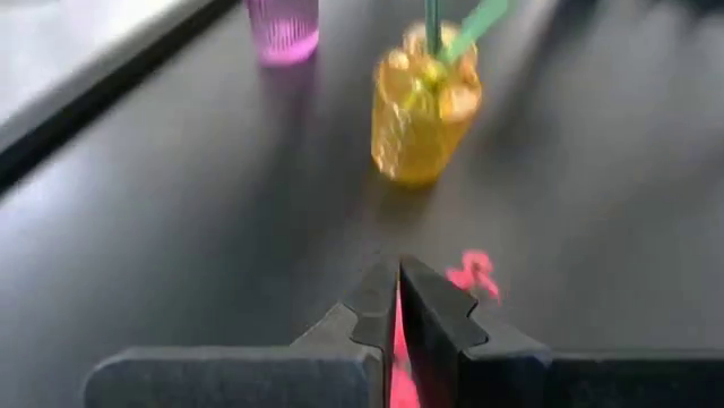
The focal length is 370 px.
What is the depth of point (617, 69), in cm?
39.1
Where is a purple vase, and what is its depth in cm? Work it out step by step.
Location: (285, 18)
Opposite edges: (252, 32), (318, 32)
Size in the image = 318 − 252 = 66 px
True size ≈ 6.1 cm
Distance = focal length × true size ÷ size in the image = 370 × 6.1 ÷ 66 = 34.2 cm
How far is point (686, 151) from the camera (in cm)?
33.7
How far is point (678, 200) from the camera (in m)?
0.304
